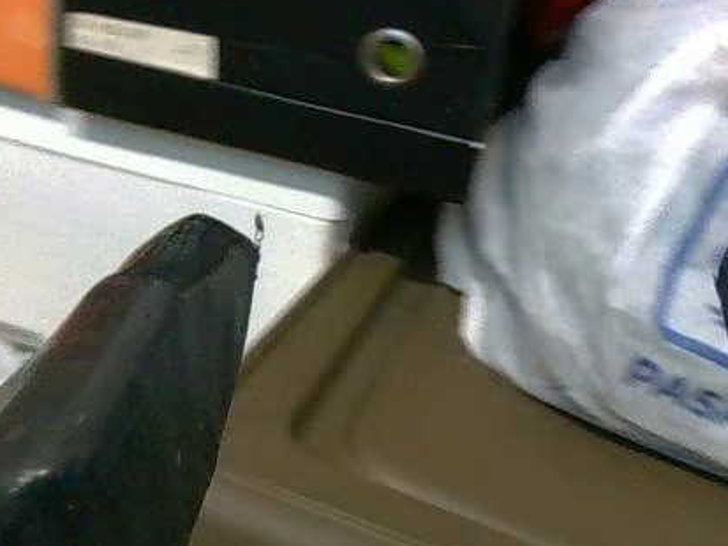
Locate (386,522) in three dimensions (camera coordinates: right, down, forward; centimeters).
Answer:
(0.9, 9.1, 26.7)

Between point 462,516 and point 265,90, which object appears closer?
point 462,516

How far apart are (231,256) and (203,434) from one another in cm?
2.1

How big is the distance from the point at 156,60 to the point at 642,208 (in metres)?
0.24

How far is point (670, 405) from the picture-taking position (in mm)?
299

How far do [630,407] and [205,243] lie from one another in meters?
0.26

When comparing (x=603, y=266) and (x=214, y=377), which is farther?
(x=603, y=266)

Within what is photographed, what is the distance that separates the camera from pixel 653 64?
1.073 ft

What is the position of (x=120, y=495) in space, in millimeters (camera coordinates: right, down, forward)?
(-21, 19, 65)

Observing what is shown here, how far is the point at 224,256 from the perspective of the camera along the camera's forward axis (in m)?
0.09

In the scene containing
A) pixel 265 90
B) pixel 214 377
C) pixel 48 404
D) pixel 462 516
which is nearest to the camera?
pixel 48 404

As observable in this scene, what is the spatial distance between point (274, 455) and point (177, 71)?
188 millimetres

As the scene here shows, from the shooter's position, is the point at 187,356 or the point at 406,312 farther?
the point at 406,312

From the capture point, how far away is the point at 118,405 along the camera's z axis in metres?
0.06

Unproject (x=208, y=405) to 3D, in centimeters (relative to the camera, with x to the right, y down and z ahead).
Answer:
(-1.7, 1.5, 8.4)

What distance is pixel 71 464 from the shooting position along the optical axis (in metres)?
0.06

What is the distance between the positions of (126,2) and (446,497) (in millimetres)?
262

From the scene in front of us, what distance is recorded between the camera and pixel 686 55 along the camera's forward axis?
1.036 ft

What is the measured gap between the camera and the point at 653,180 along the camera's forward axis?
0.986ft

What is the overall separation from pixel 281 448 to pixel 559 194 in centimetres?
17.5

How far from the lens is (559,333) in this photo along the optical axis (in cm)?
32.5

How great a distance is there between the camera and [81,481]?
6.0 cm

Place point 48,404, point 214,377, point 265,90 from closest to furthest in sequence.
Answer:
point 48,404
point 214,377
point 265,90
